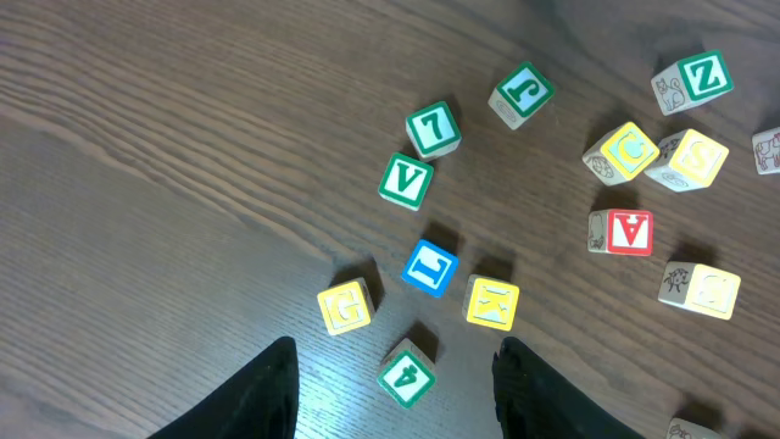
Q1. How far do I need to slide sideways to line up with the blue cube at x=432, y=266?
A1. Roughly 2.6cm right.

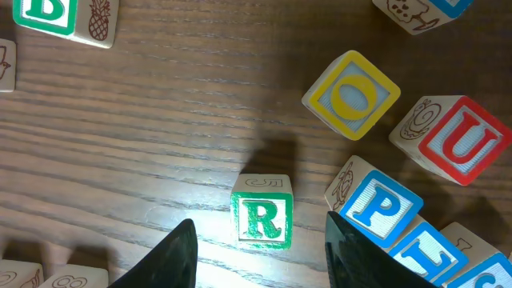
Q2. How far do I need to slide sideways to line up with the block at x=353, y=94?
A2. Roughly 4.3cm right.

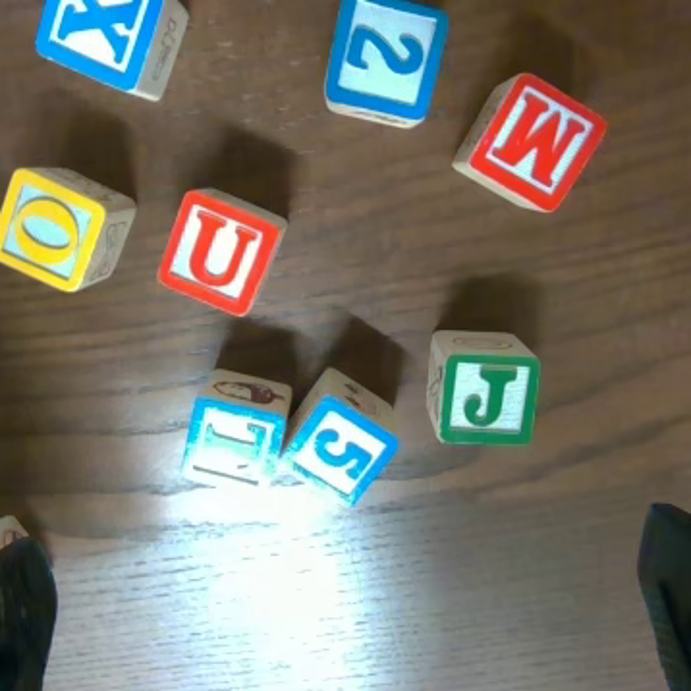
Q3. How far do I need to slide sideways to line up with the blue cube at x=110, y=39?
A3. Roughly 6.1cm left.

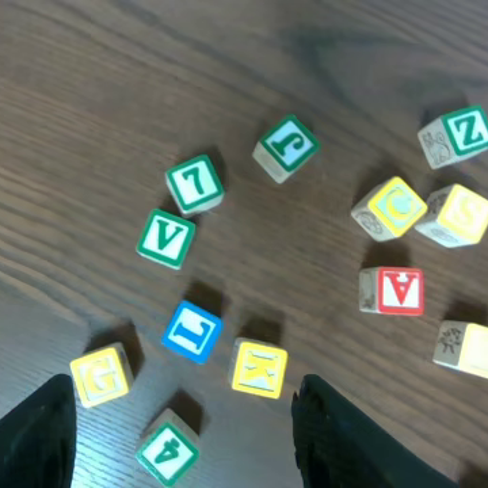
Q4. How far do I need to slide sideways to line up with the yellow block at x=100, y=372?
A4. Roughly 4.9cm left.

